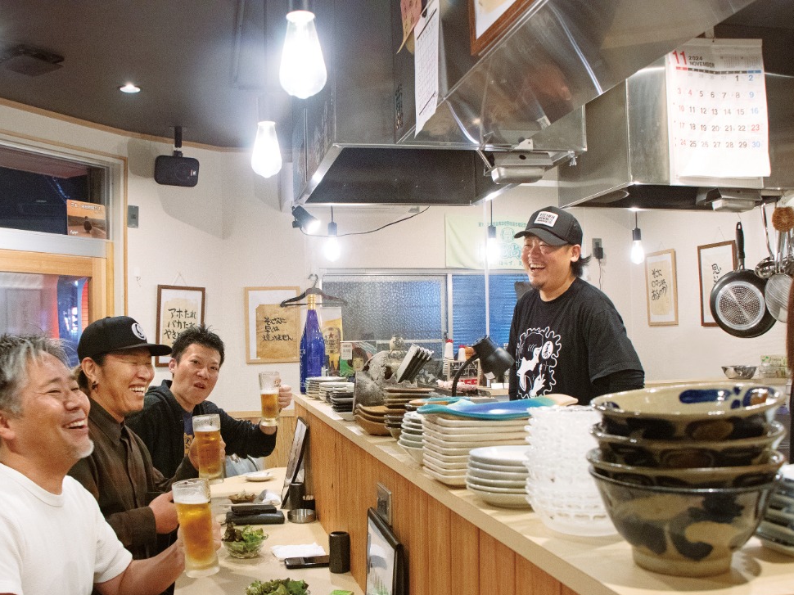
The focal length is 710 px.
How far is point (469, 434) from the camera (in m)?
1.460
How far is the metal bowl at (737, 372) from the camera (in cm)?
588.7
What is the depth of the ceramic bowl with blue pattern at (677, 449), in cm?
81.8
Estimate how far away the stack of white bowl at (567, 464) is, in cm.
107.7
